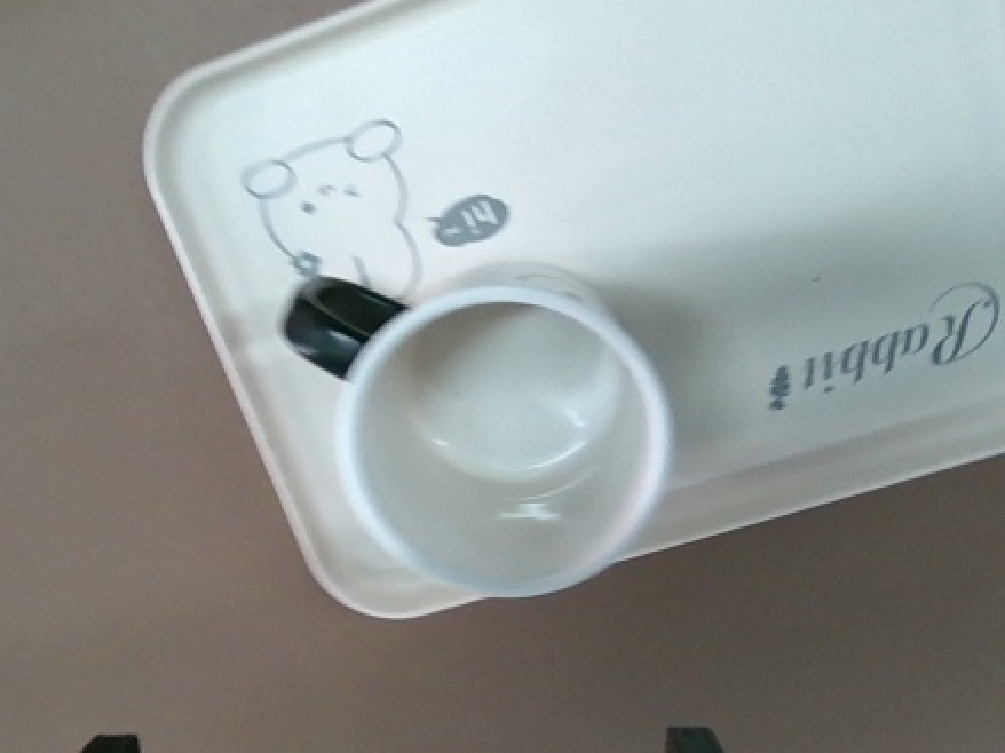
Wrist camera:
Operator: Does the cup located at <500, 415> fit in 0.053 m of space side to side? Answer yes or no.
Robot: No
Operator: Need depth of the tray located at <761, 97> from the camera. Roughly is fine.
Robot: 0.30 m
